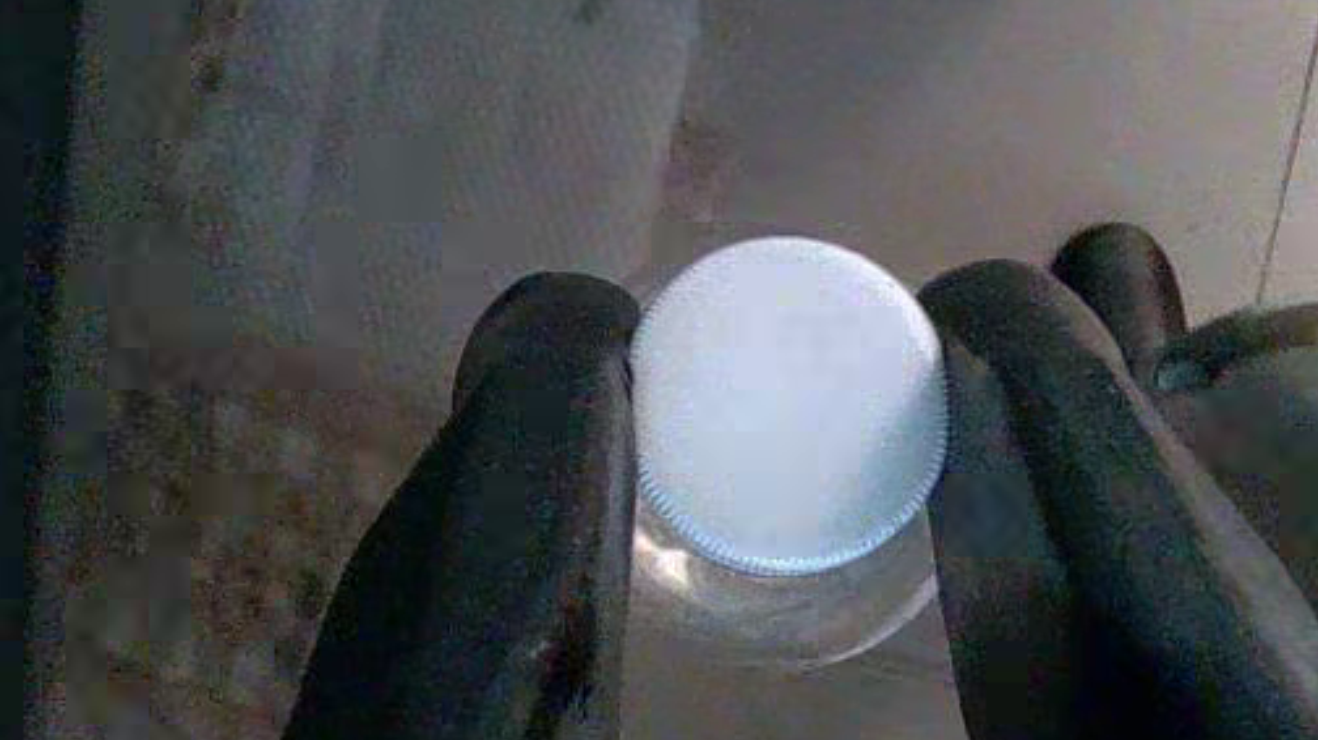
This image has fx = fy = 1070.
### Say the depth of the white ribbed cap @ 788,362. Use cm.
8.9

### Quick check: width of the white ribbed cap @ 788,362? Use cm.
2.5

